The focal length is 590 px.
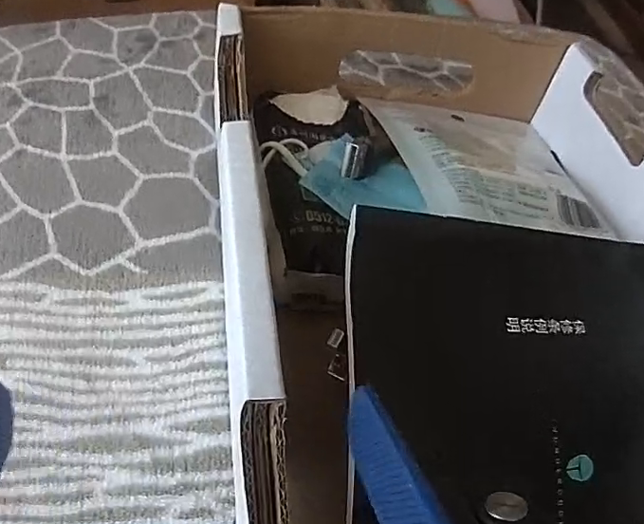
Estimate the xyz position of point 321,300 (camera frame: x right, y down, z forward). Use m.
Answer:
(0.000, 0.013, 0.204)

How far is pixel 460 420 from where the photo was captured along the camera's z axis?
160 mm

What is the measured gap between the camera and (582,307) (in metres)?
0.19

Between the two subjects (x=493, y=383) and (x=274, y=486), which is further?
(x=493, y=383)

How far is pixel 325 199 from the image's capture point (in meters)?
0.21

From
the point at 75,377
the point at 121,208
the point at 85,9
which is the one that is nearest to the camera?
the point at 75,377

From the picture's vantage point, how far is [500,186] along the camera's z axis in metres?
0.21

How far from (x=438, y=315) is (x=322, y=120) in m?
0.11

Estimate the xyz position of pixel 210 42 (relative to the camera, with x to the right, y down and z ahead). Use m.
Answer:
(-0.059, -0.122, 0.307)

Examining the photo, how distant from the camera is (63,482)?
16.0cm

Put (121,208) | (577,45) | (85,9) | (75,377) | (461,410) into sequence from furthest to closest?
(85,9)
(577,45)
(121,208)
(75,377)
(461,410)

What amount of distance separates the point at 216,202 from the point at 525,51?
0.17m

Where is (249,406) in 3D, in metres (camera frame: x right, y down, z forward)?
(-0.015, 0.032, 0.125)

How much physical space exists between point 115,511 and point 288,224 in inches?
4.35

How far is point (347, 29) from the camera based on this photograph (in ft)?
0.81

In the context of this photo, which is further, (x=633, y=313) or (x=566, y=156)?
(x=566, y=156)

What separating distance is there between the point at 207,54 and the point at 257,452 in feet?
0.78

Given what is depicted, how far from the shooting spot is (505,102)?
0.29 m

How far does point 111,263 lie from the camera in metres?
0.21

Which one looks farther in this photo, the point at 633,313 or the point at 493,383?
the point at 633,313

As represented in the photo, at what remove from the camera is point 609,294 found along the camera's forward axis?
0.20 meters

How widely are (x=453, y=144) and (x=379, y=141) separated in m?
0.03

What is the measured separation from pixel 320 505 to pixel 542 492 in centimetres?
6.8
